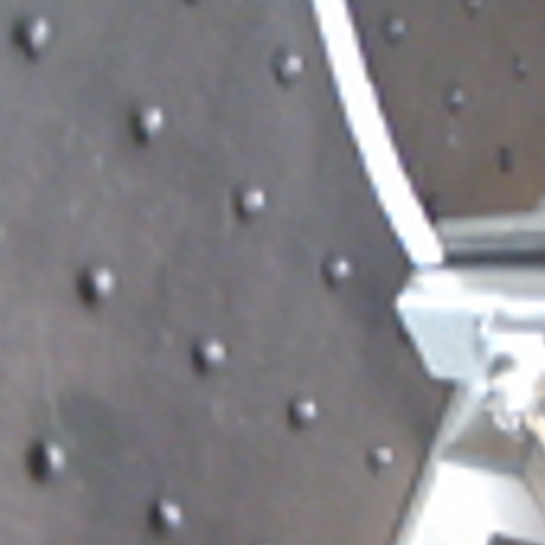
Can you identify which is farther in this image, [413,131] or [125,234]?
[413,131]

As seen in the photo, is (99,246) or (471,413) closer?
(99,246)

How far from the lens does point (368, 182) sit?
6.01 inches

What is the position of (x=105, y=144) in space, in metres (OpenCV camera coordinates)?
(-0.029, -0.017, 0.118)

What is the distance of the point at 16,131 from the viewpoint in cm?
10.9

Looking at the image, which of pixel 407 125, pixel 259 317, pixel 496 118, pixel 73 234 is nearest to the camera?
pixel 73 234

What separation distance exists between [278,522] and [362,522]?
23mm

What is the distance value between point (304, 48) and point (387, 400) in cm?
6.2

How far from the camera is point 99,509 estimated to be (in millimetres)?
115

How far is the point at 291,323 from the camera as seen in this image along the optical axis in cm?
13.9

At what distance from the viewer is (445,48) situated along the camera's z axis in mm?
170

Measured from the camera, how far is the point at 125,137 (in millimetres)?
120

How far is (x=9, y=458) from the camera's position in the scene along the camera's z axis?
0.11 meters

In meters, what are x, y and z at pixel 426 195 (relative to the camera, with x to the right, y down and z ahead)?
(0.038, -0.014, 0.164)

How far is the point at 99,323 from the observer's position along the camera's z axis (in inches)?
4.58

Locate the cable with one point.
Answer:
[362,112]
